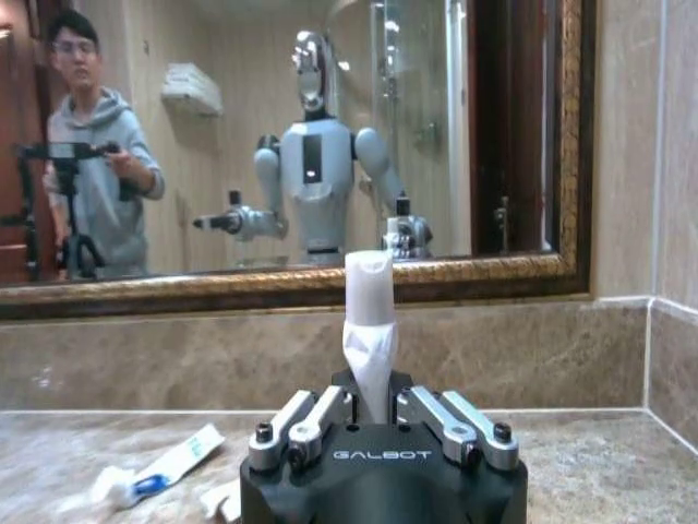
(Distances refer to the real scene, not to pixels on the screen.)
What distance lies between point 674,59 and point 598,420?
1.208 feet

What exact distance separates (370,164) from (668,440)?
41.41 inches

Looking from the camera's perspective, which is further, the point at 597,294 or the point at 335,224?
the point at 335,224

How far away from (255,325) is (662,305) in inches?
22.93

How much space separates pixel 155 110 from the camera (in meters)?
2.186

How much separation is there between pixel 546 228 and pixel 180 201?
2397 millimetres

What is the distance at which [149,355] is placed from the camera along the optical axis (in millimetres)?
606

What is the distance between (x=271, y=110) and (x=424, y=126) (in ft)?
4.174

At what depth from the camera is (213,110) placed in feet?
8.197

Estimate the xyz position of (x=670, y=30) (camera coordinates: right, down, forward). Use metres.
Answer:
(0.412, -0.232, 0.460)

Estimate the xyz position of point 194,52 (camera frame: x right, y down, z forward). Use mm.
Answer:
(-1142, -1178, 2572)

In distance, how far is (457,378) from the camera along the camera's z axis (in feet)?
1.773

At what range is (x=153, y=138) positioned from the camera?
214.6 cm

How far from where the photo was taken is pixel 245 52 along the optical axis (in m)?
2.808

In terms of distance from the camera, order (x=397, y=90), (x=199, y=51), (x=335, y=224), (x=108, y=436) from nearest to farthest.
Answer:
(x=108, y=436) < (x=335, y=224) < (x=397, y=90) < (x=199, y=51)

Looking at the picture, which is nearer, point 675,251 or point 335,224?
point 675,251

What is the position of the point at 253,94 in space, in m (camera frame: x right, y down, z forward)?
(-0.780, -1.039, 2.816)

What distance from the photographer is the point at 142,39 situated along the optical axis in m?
2.067

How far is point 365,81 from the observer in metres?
2.256

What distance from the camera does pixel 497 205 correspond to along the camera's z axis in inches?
60.07

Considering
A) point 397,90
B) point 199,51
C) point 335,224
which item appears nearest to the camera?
point 335,224

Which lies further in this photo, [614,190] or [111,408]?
[111,408]

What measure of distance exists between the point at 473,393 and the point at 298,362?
0.900ft
